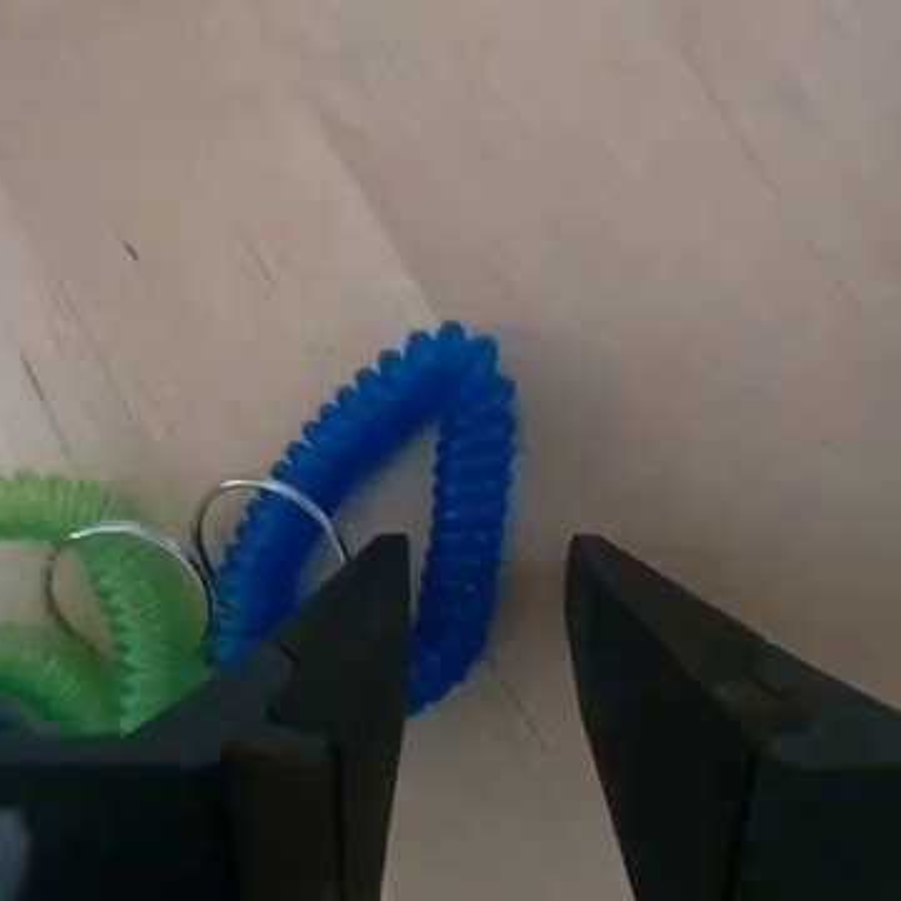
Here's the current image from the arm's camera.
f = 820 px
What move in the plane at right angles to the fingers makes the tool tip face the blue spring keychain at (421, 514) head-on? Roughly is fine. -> 1 centimetre left, then 1 centimetre up.
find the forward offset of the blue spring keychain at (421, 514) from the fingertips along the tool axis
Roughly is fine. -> 1 centimetre.
